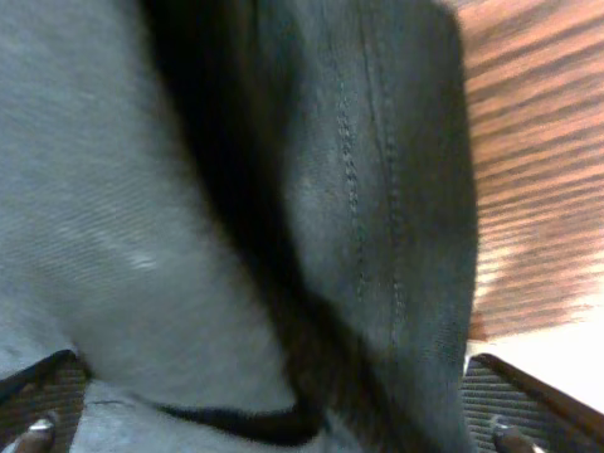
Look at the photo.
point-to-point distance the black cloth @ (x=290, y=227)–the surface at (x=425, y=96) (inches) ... 1.5
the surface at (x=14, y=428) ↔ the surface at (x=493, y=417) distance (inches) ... 3.6
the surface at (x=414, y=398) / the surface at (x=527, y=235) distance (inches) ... 2.1
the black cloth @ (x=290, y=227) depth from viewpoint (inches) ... 3.6
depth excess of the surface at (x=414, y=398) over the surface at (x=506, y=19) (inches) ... 1.6
